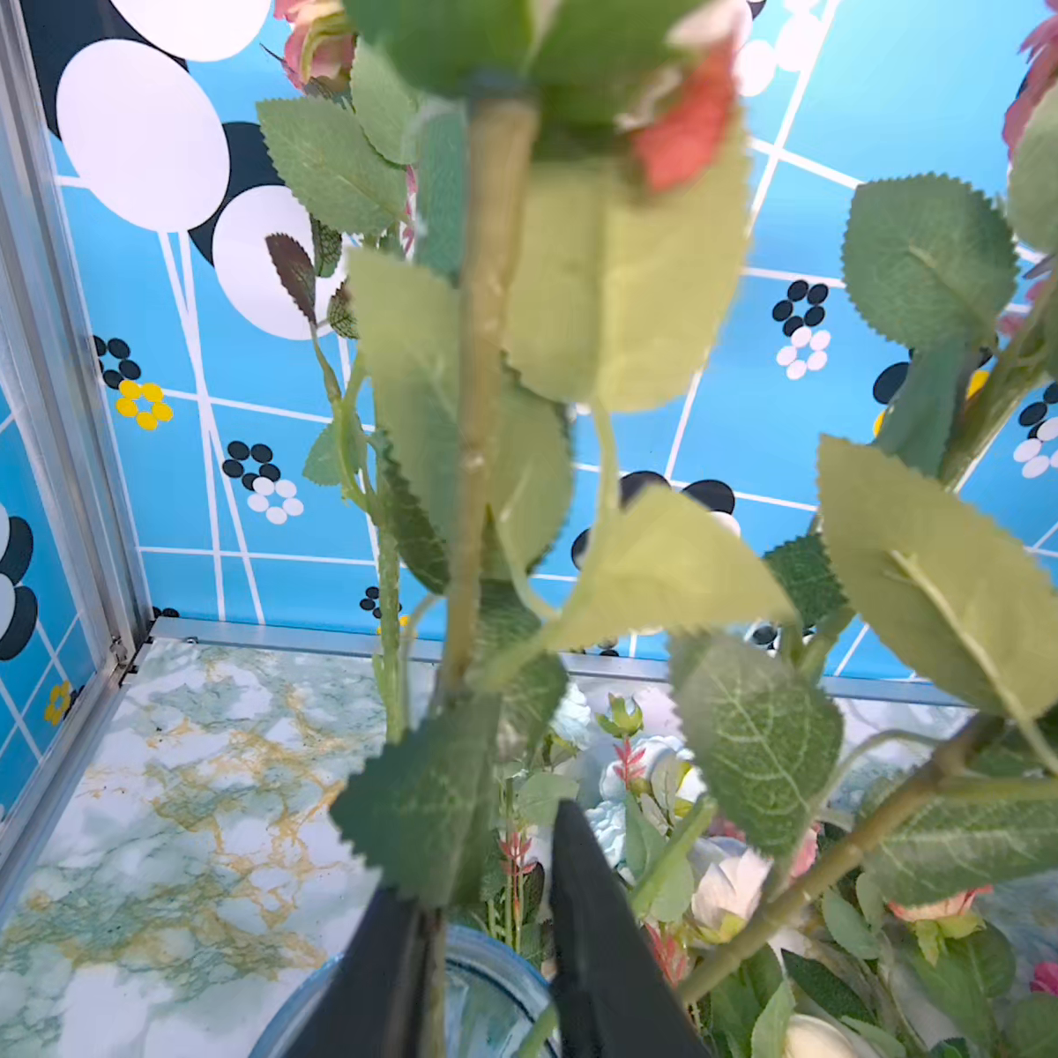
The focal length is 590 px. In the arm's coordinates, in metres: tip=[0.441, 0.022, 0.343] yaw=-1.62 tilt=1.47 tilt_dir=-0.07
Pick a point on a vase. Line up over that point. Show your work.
Vase: at (495, 989)
Where the gripper would land: (485, 832)
Offset right in the picture ~ 0.021 m
Offset up in the picture ~ 0.020 m, after correcting for the viewing angle (in raw pixels, the point is below the landing spot)
Picture right, in the arm's axes = (cos(yaw), sin(yaw)) = (cos(-1.62), sin(-1.62)) = (-0.049, -0.999)
Picture up, in the arm's axes = (-sin(yaw), cos(yaw)) = (0.999, -0.049)
Move = offset right * picture right + offset up * picture up = 0.021 * (-0.049, -0.999) + 0.020 * (0.999, -0.049) = (0.019, -0.022) m
Target = tip + move = (0.441, 0.022) + (0.019, -0.022) = (0.460, 0.000) m
Length of the move = sqrt(0.019**2 + (-0.022)**2) = 0.029 m
Already lined up (within 0.02 m)? 0.029 >= 0.02, so no
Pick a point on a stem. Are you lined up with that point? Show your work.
Stem: at (765, 923)
Where the gripper would land: (485, 832)
Offset right in the picture ~ 0.079 m
Offset up in the picture ~ 0.017 m, after correcting for the viewing angle (in raw pixels, the point is below the landing spot)
Picture right, in the arm's axes = (cos(yaw), sin(yaw)) = (cos(-1.62), sin(-1.62)) = (-0.049, -0.999)
Picture up, in the arm's axes = (-sin(yaw), cos(yaw)) = (0.999, -0.049)
Move = offset right * picture right + offset up * picture up = 0.079 * (-0.049, -0.999) + 0.017 * (0.999, -0.049) = (0.013, -0.080) m
Target = tip + move = (0.441, 0.022) + (0.013, -0.080) = (0.454, -0.058) m
Length of the move = sqrt(0.013**2 + (-0.080)**2) = 0.081 m
Lined up (within 0.02 m)? 0.081 >= 0.02, so no
